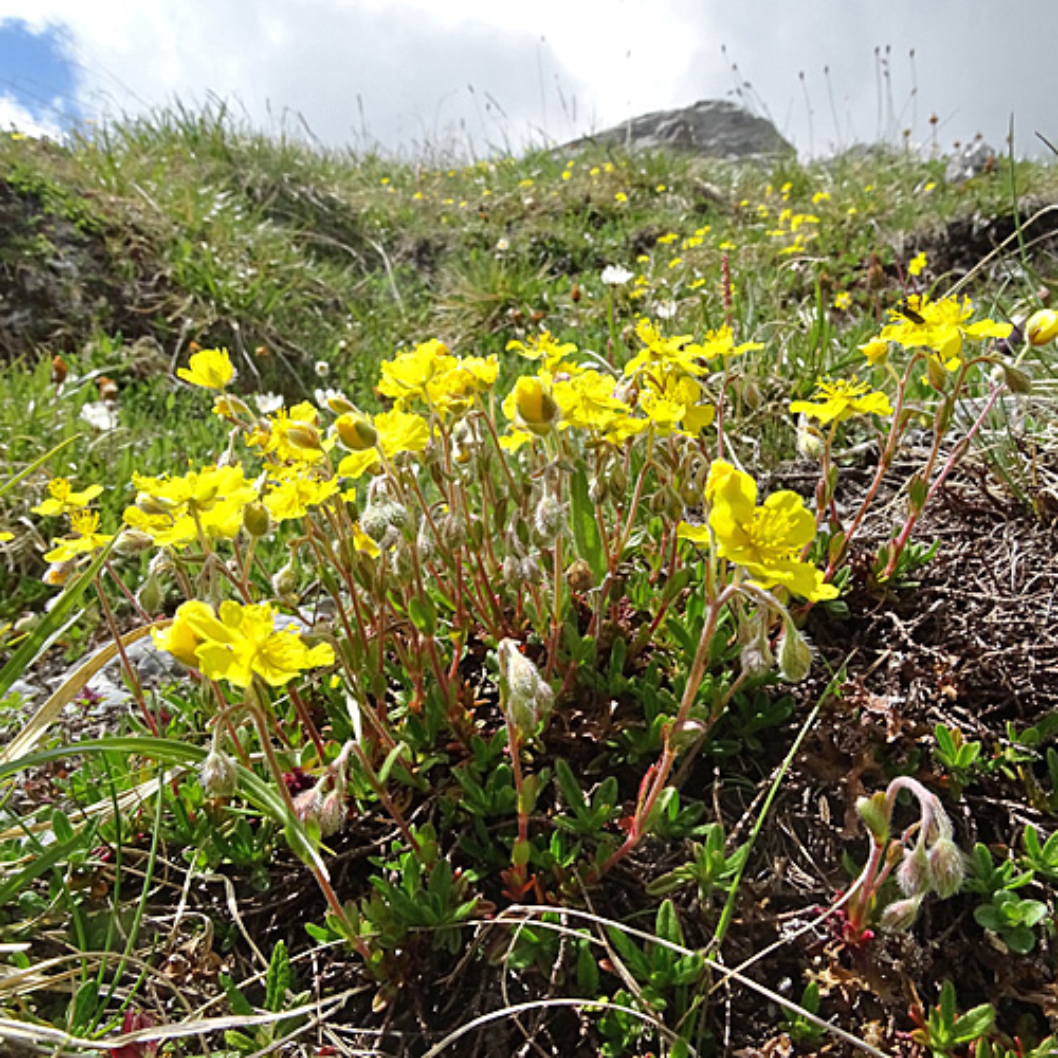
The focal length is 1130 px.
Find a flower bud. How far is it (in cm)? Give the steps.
Location: (521, 688)
Endpoints: (506, 640), (534, 731)
Apparent span = √((534 - 506)² + (731 - 640)²) = 95 px
Physical span ≈ 1.2 cm
Depth = focal length · physical span / apparent span = 1130 · 1.2 / 95 = 14.3 cm
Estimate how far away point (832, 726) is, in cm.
18.6
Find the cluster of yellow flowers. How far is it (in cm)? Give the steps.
Location: (536, 422)
Endpoints: (53, 549), (1052, 329)
Apparent span = √((1052 - 53)² + (549 - 329)²) = 1023 px
Physical span ≈ 16.2 cm
Depth = focal length · physical span / apparent span = 1130 · 16.2 / 1023 = 17.9 cm
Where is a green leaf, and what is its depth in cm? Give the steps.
Location: (585, 523)
Endpoints: (578, 466), (597, 582)
Apparent span = √((597 - 578)² + (582 - 466)²) = 118 px
Physical span ≈ 2.1 cm
Depth = focal length · physical span / apparent span = 1130 · 2.1 / 118 = 20.1 cm
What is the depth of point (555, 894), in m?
0.169
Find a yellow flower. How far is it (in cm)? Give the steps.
Location: (240, 644)
Endpoints: (153, 633), (333, 661)
Apparent span = √((333 - 153)² + (661 - 633)²) = 182 px
Physical span ≈ 2.2 cm
Depth = focal length · physical span / apparent span = 1130 · 2.2 / 182 = 13.7 cm
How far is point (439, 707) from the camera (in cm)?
18.6
